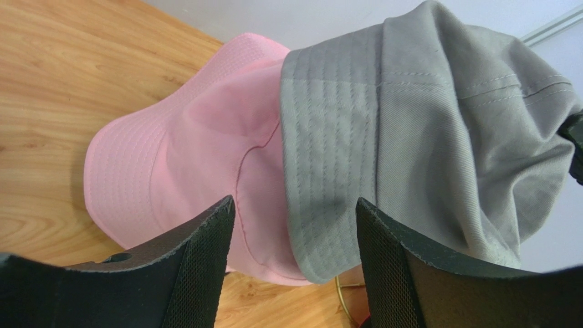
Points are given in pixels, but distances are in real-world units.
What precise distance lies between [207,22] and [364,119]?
0.456 meters

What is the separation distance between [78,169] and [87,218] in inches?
1.92

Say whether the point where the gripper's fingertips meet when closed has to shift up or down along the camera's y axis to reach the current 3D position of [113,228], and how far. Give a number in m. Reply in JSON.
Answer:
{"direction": "down", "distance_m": 0.032}

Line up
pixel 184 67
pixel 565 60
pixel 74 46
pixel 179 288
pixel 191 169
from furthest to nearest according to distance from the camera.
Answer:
pixel 565 60 → pixel 184 67 → pixel 74 46 → pixel 191 169 → pixel 179 288

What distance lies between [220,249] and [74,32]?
1.169 ft

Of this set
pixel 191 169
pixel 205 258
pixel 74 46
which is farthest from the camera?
pixel 74 46

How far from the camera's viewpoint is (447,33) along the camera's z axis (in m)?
0.162

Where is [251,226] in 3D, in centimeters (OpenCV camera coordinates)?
(-2.5, 3.4, 17.1)

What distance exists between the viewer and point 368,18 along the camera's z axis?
587 mm

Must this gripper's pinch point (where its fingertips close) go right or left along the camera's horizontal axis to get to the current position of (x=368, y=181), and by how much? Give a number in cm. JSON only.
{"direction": "right", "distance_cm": 3.8}

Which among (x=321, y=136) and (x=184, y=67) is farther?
(x=184, y=67)

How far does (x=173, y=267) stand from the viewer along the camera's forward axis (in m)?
0.076

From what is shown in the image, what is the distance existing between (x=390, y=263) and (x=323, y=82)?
8.9 cm

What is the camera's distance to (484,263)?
0.073 metres

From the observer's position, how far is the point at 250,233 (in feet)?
0.565

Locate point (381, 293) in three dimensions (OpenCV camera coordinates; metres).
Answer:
(0.030, 0.044, 0.103)

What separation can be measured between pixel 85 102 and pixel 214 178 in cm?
22.6

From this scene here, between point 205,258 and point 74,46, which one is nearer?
point 205,258

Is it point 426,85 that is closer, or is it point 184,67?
point 426,85

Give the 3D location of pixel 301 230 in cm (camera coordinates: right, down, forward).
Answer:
(0.3, 3.3, 15.5)

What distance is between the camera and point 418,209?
0.507 feet

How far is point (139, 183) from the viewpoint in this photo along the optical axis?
223 millimetres

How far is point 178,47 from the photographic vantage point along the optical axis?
1.481 feet

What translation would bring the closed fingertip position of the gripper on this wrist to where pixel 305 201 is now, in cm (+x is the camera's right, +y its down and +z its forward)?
(0.6, -0.1, 0.1)

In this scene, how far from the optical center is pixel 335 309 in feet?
1.599

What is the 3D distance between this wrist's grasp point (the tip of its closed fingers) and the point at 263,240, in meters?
0.039

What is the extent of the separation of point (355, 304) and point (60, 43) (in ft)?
1.878
